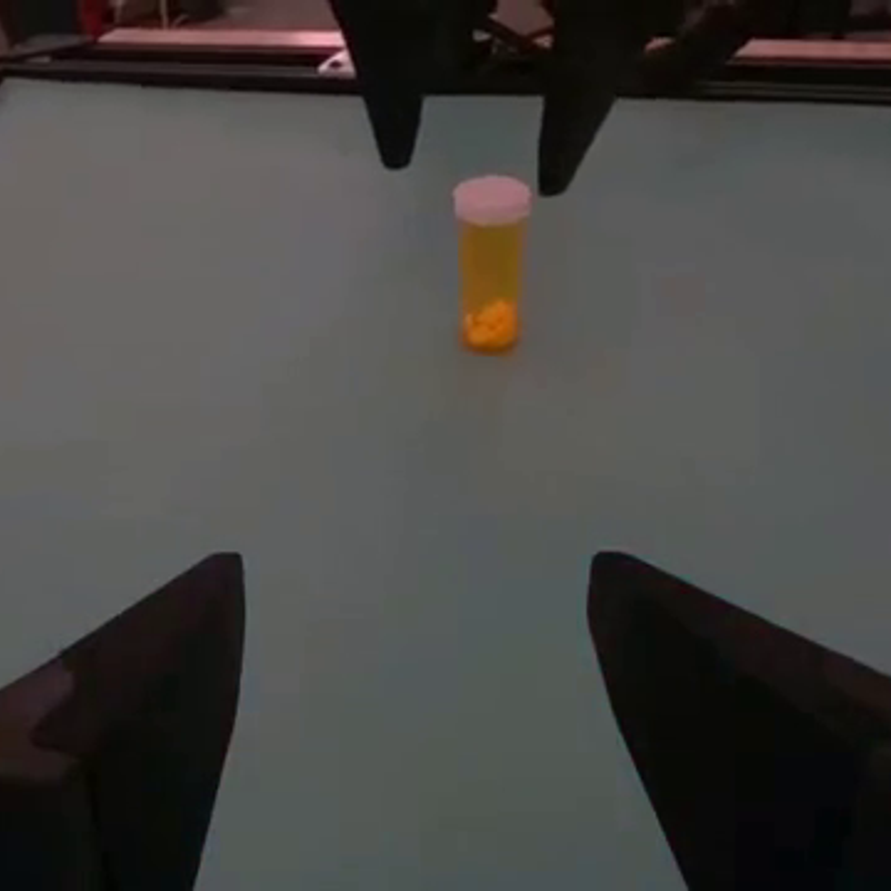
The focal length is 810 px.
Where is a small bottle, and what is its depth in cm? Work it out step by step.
Pixel: (491, 196)
Edges: (492, 176), (492, 352)
Apparent span = 352 - 176 = 176 px
Real span ≈ 6.4 cm
Distance = focal length · real span / apparent span = 810 · 6.4 / 176 = 29.5 cm
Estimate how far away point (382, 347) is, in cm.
31.6
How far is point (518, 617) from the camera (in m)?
0.215
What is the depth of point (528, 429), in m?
0.272
